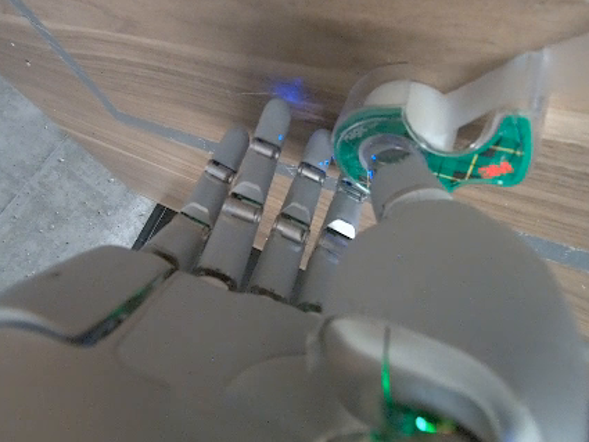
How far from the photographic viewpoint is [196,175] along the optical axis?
0.338 meters

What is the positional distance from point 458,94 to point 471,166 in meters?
0.025

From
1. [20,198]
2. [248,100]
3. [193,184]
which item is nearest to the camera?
[248,100]

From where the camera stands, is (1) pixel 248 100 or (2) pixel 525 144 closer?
(2) pixel 525 144

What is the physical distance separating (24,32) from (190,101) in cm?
16.4

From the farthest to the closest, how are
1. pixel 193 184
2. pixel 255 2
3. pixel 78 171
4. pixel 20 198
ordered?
pixel 78 171, pixel 20 198, pixel 193 184, pixel 255 2

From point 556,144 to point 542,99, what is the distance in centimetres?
2.5

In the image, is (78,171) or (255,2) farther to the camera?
(78,171)

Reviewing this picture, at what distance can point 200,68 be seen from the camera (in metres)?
0.180

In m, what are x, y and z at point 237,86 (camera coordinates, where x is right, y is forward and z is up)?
(-0.033, 0.177, 0.071)

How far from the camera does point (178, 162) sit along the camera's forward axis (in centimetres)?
33.1

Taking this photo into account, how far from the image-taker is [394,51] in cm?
11.7

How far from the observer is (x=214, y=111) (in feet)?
0.693

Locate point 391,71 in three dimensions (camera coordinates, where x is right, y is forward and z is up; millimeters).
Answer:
(38, 123, 54)

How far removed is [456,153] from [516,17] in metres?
0.040

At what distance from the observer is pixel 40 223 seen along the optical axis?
1.535ft

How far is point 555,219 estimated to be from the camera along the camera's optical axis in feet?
0.486

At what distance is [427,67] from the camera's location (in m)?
0.116

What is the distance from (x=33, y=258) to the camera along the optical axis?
0.471 meters

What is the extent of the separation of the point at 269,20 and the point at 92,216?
540mm

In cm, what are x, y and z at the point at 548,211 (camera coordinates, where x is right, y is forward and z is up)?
(11.7, 14.6, 0.4)

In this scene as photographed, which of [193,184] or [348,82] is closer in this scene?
[348,82]

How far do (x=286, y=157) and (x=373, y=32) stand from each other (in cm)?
11.0
